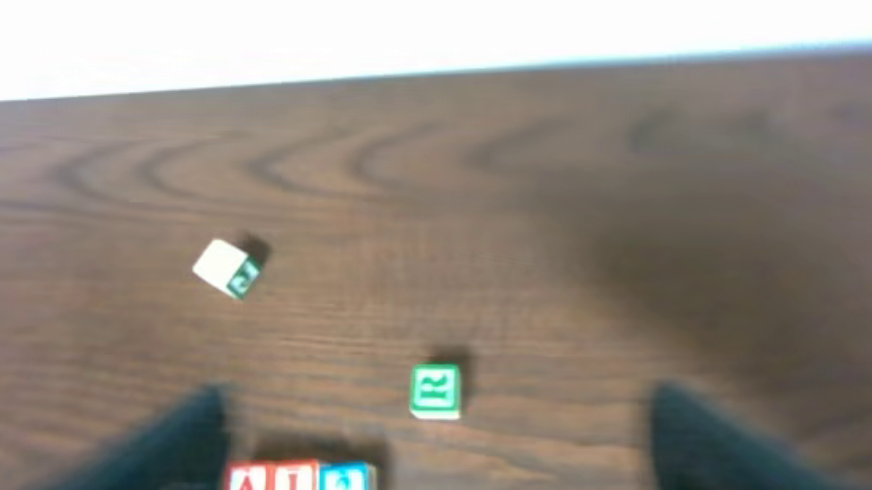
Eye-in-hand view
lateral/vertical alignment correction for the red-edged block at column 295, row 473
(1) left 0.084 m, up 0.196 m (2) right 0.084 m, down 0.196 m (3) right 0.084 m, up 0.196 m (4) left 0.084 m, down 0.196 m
4
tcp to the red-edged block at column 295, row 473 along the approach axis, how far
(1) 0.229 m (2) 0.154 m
2
